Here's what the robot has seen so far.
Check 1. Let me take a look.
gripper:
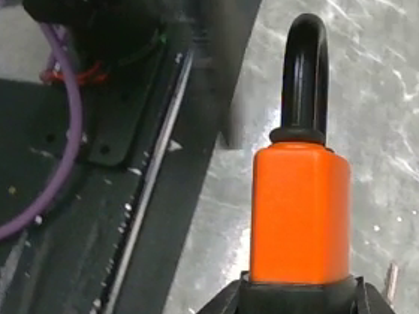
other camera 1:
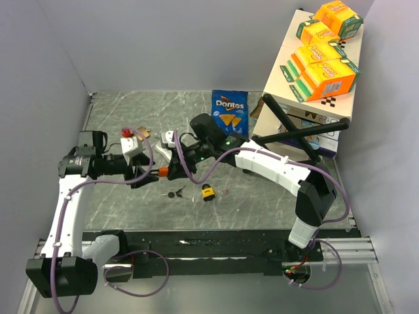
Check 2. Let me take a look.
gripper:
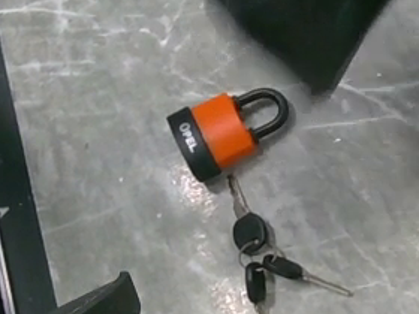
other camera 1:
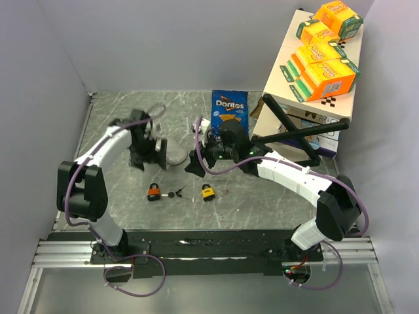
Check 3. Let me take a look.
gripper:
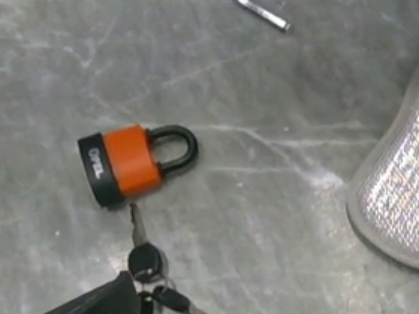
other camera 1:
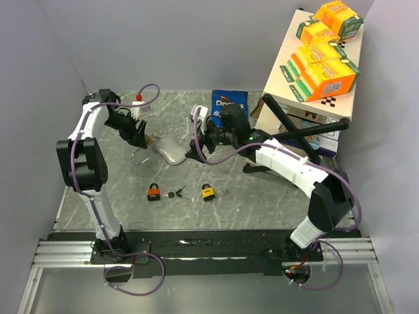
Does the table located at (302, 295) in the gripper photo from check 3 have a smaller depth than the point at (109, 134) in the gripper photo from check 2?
Yes.
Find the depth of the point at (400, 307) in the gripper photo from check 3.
345mm.
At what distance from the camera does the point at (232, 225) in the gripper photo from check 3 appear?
386mm.
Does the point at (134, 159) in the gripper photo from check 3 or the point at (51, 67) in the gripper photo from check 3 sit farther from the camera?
The point at (51, 67) in the gripper photo from check 3.
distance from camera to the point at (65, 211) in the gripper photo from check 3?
411mm.
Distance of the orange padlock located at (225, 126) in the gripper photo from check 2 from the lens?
367mm.
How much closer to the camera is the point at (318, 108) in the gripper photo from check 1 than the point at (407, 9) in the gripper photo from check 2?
257mm.
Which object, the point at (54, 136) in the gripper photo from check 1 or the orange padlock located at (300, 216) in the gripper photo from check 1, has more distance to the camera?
The point at (54, 136) in the gripper photo from check 1.
